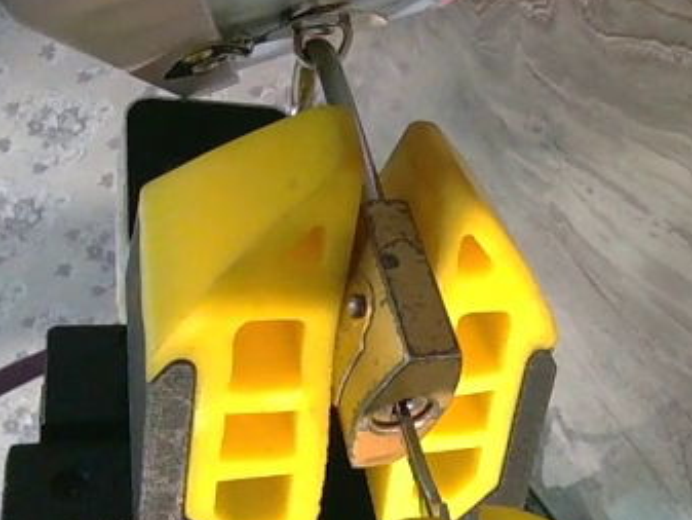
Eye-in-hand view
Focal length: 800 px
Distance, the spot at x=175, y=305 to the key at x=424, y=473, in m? around 0.042 meters
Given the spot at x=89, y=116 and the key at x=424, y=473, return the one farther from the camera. the spot at x=89, y=116
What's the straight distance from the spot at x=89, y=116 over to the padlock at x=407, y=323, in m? around 0.671 meters
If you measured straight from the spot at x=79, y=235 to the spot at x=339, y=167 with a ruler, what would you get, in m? around 0.670 meters
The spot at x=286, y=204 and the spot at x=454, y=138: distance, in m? around 0.205 meters
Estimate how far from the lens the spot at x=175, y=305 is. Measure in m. around 0.107 meters
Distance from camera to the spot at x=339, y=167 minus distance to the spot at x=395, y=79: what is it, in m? around -0.268 meters
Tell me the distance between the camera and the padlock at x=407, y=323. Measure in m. around 0.099 meters
